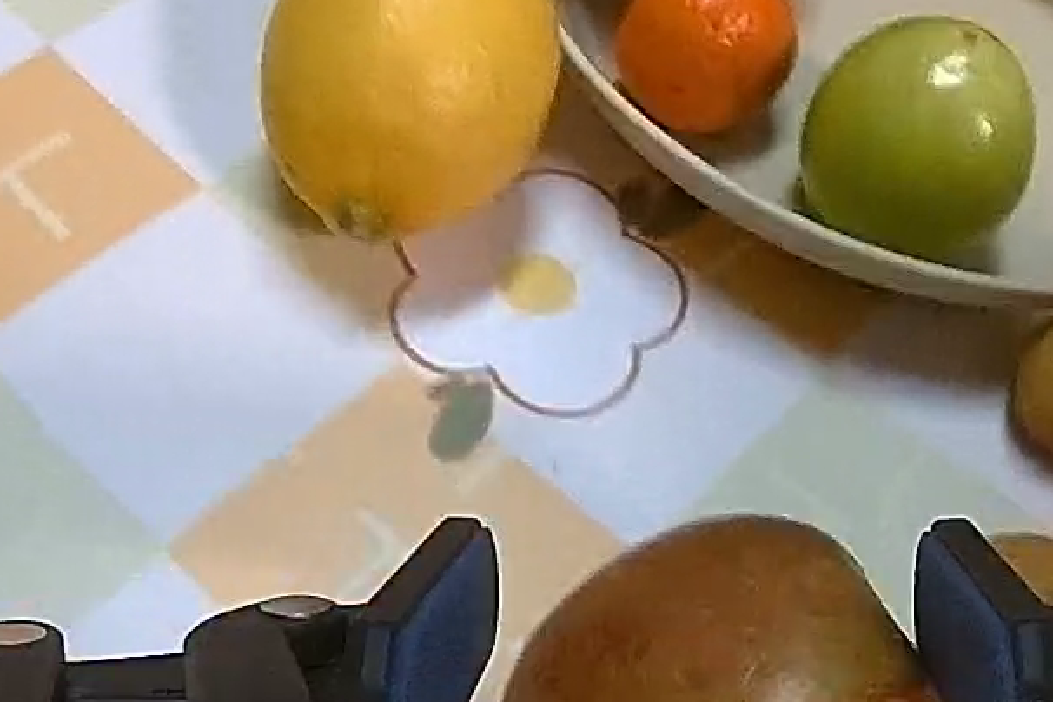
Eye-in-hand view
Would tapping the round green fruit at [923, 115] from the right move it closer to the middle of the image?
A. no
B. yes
B.
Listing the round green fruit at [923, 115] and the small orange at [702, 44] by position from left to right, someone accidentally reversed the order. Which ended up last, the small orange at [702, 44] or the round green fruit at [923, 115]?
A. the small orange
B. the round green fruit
A.
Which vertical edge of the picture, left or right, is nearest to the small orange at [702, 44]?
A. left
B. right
B.
